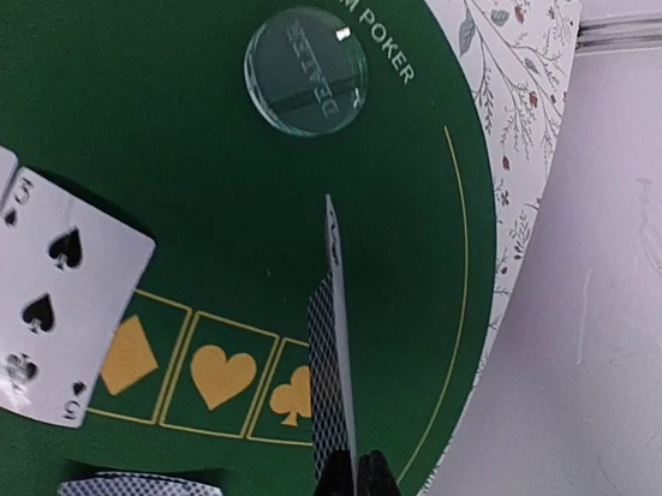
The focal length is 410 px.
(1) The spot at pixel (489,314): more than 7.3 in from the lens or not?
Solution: Yes
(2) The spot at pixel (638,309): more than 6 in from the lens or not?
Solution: Yes
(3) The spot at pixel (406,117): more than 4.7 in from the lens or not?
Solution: Yes
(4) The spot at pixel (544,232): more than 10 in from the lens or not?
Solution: Yes
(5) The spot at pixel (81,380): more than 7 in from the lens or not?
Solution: No
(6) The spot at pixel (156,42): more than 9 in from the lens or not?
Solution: No
